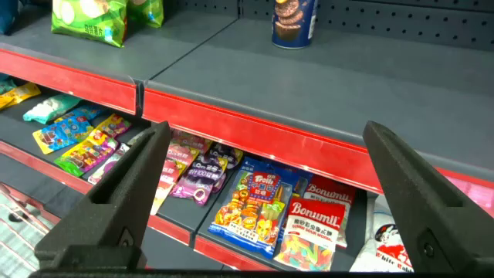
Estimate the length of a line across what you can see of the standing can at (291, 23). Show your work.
Actual size ~ 6.3 cm
Edge pixels: (272, 23), (314, 24)
Apparent size = sqrt((314 - 272)**2 + (24 - 23)**2) = 42 px
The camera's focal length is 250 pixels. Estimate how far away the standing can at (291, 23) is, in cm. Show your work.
Distance from the camera = focal length * actual size / apparent size = 250 * 6.3 / 42 = 37.5 cm
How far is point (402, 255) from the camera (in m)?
0.522
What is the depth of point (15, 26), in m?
0.493
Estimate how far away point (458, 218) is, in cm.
7.1
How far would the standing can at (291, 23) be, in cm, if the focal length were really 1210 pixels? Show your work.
Distance from the camera = focal length * actual size / apparent size = 1210 * 6.3 / 42 = 181.5 cm
